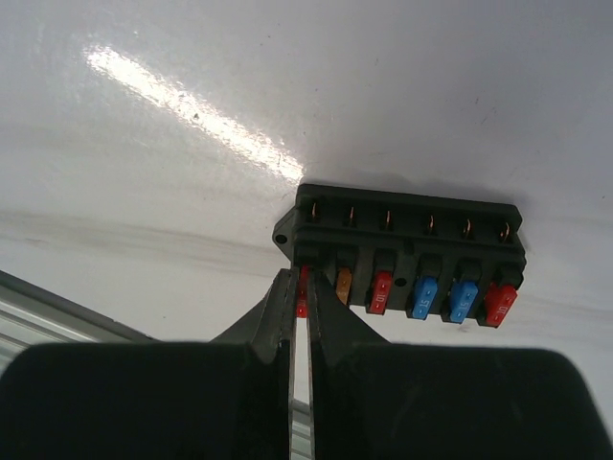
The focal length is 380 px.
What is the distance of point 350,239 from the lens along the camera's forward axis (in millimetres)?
149

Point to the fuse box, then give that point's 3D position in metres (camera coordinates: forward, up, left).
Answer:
[402,235], at (0.149, -0.001, -0.037)

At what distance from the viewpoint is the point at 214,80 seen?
0.460 feet

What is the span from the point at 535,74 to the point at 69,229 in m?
0.22

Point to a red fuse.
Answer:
(305, 299)

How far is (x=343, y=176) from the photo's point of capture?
158mm

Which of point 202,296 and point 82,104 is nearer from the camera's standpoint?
point 82,104

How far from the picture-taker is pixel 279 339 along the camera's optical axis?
79mm

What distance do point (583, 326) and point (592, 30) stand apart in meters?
0.15

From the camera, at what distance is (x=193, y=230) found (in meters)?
0.19

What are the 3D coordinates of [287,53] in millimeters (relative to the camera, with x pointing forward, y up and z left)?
(132, 63, 8)

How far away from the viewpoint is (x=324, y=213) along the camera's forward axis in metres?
0.16

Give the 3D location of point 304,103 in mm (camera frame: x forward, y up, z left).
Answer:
(142, 48, 2)

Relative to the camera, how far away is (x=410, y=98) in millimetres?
136

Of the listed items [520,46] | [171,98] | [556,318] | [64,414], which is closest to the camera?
[64,414]

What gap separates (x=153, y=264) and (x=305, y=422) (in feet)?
0.58

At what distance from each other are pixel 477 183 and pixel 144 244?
163mm

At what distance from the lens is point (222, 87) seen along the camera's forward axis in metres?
0.14

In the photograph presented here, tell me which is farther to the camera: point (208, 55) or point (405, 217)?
point (405, 217)
